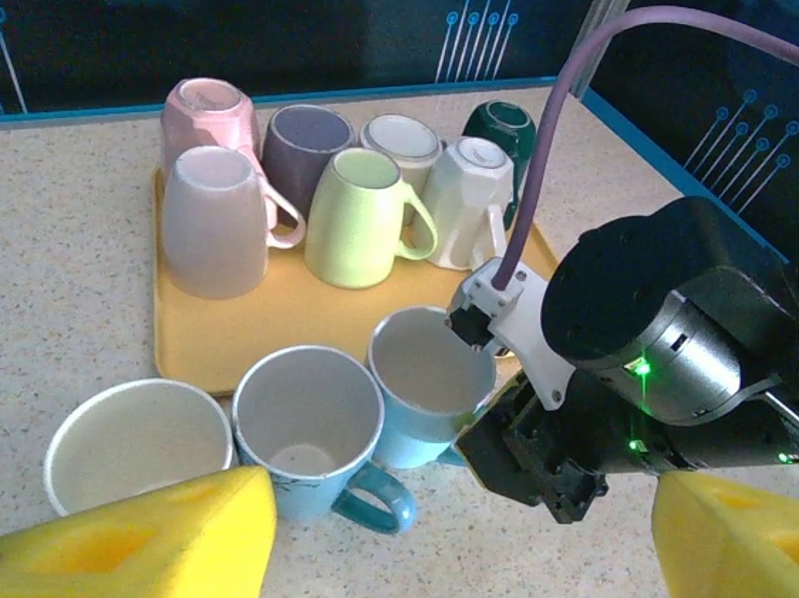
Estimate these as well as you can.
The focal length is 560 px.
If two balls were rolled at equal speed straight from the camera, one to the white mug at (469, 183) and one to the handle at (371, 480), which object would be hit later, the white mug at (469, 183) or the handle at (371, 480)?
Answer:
The white mug.
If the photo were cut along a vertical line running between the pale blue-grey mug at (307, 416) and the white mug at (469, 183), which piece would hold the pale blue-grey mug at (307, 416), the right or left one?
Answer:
Left.
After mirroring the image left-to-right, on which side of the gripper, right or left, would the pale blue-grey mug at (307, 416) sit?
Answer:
Right.
